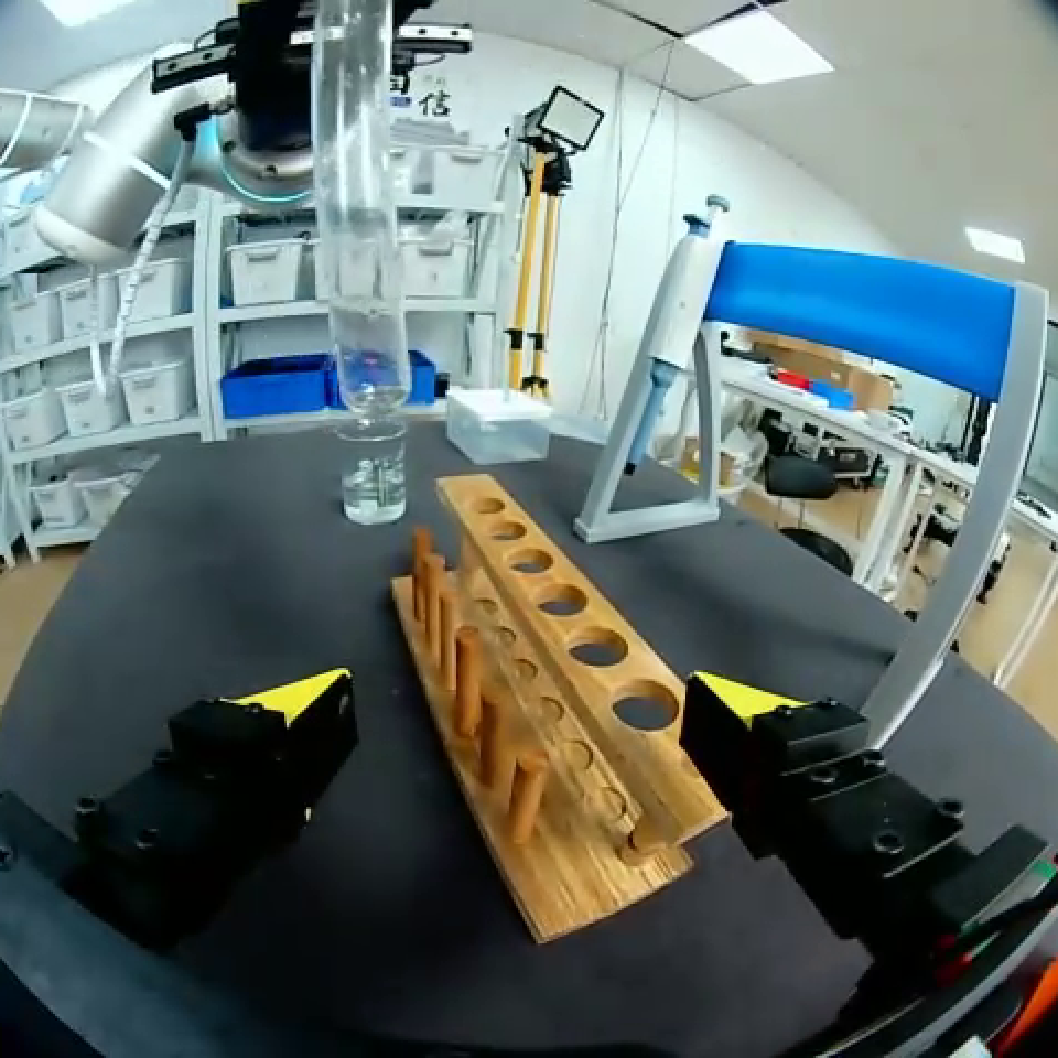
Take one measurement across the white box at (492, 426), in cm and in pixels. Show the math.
Physical size ≈ 13.7 cm
Endpoints: (446, 426), (549, 426)
Size in pixels = 549 - 446 = 103 px
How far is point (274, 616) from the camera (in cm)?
27.7
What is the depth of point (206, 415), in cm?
147.1
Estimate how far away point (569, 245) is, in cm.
224.2
